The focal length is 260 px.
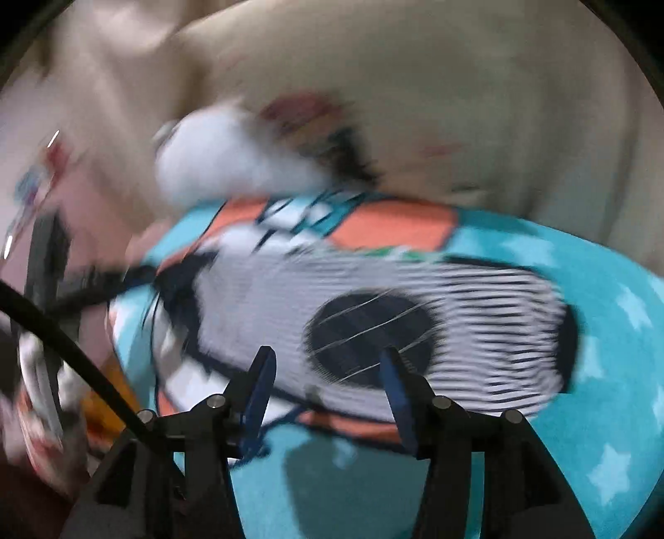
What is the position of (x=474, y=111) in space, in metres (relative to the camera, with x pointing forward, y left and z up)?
(0.149, -0.121, 0.143)

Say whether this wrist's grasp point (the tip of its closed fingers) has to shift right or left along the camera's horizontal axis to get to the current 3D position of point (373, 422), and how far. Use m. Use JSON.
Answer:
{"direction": "right", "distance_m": 0.031}

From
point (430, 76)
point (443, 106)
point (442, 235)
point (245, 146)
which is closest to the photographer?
point (430, 76)

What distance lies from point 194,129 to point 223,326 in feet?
1.113

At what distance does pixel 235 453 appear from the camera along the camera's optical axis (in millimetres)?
60

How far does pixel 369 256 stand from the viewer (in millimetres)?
228

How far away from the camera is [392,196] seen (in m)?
0.301

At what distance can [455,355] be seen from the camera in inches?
6.04

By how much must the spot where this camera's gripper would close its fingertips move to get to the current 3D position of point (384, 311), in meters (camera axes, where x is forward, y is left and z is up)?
(0.067, -0.043, 0.015)

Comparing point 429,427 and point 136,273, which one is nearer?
point 429,427

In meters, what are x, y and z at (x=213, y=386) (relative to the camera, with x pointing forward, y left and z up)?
(0.217, 0.112, -0.100)

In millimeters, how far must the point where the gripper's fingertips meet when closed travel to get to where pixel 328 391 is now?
62

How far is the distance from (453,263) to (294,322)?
14.3 cm

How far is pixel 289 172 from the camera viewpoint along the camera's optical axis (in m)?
0.344

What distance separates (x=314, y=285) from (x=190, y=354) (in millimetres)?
163

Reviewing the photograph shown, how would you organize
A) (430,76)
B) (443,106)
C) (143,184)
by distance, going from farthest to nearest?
1. (143,184)
2. (443,106)
3. (430,76)

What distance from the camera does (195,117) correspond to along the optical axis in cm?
33.9

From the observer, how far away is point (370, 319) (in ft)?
0.649

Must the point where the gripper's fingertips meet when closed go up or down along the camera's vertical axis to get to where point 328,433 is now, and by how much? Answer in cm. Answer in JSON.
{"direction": "down", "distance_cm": 7.2}

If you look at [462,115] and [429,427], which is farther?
[462,115]

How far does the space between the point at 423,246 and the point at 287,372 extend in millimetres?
175

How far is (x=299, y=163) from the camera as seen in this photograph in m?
0.327

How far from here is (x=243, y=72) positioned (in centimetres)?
19.2

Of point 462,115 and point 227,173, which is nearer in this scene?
point 462,115

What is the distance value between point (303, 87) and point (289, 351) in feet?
0.781

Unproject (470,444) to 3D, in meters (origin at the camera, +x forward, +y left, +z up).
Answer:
(0.054, -0.040, -0.046)

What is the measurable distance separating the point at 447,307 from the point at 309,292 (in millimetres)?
123
